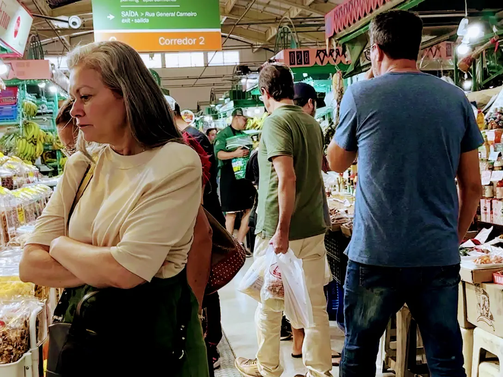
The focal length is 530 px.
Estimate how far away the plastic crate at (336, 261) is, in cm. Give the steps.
Edge pixels: (340, 230), (334, 280)
Real size: about 35.8 cm
Size in the image = sqrt((340 - 334)^2 + (280 - 230)^2) = 50 px
Depth = focal length * real size / size in the image = 530 * 35.8 / 50 = 379.5 cm
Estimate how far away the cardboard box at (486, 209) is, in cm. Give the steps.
Edge pixels: (485, 198), (486, 222)
Real size: about 13.6 cm
Size in the image = sqrt((486 - 485)^2 + (222 - 198)^2) = 24 px
Depth = focal length * real size / size in the image = 530 * 13.6 / 24 = 300.3 cm
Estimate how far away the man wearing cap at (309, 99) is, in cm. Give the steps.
Edge pixels: (296, 82), (321, 107)
Real size: about 22.9 cm
Size in the image = sqrt((321 - 296)^2 + (107 - 82)^2) = 35 px
Depth = focal length * real size / size in the image = 530 * 22.9 / 35 = 346.8 cm
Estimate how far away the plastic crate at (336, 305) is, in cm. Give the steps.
Edge pixels: (338, 281), (339, 328)
Real size: about 37.5 cm
Size in the image = sqrt((339 - 338)^2 + (328 - 281)^2) = 47 px
Depth = focal length * real size / size in the image = 530 * 37.5 / 47 = 422.9 cm
